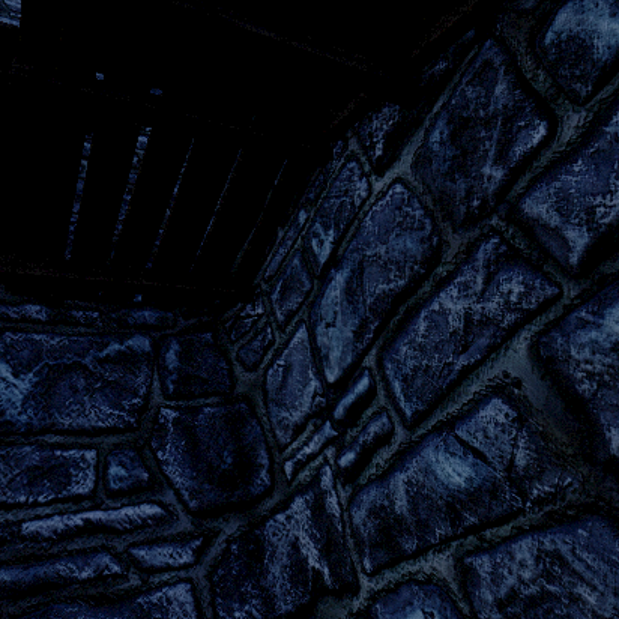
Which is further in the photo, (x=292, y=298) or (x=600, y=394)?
(x=292, y=298)

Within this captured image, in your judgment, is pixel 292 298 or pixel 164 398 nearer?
pixel 292 298

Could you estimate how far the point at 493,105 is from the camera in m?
1.83

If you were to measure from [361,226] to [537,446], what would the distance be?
1348mm

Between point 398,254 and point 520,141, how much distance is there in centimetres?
75

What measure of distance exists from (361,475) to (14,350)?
8.17 feet

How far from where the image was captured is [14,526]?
275 cm

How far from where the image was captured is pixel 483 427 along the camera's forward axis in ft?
6.06

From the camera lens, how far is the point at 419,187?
7.15 feet

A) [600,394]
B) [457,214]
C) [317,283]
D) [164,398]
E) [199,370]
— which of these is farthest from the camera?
[199,370]

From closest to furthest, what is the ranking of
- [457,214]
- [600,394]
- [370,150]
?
[600,394]
[457,214]
[370,150]

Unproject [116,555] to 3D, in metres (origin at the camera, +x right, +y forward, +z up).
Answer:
(-1.10, 2.89, -1.36)

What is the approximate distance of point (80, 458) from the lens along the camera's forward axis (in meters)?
3.10

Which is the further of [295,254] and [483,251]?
[295,254]

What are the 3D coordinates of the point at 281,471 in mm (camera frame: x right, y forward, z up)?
(-181, 3185, -988)

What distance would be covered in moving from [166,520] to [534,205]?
2.75 m

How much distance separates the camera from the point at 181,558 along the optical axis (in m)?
3.04

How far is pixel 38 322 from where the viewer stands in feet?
11.5

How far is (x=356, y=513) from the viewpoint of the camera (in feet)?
8.15

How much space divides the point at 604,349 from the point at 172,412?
2.86 meters

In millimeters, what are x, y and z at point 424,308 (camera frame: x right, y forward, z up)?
(496, 2128, 18)

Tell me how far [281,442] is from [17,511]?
1.54 m

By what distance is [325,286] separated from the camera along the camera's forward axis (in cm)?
285
